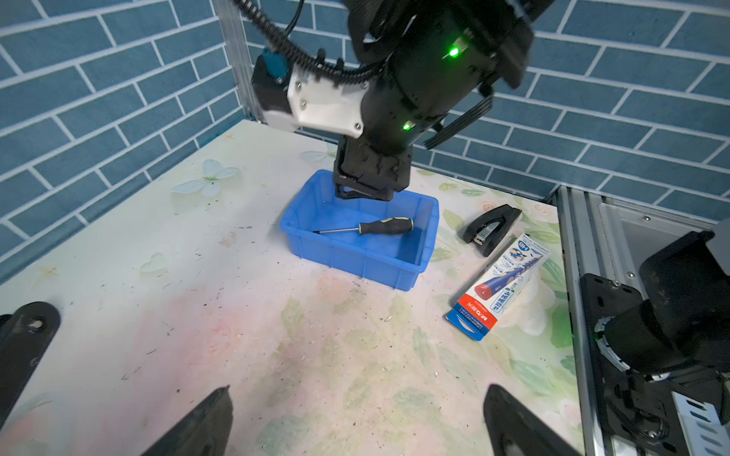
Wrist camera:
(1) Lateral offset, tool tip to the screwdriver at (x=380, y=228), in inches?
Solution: right: 1.5 in
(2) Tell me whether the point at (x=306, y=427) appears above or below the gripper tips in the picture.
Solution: below
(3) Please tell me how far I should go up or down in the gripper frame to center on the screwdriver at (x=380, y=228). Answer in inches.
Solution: down: 2.8 in
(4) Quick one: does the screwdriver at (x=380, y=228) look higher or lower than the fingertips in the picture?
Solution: higher
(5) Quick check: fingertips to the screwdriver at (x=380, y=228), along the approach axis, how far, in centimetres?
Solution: 29.9 cm
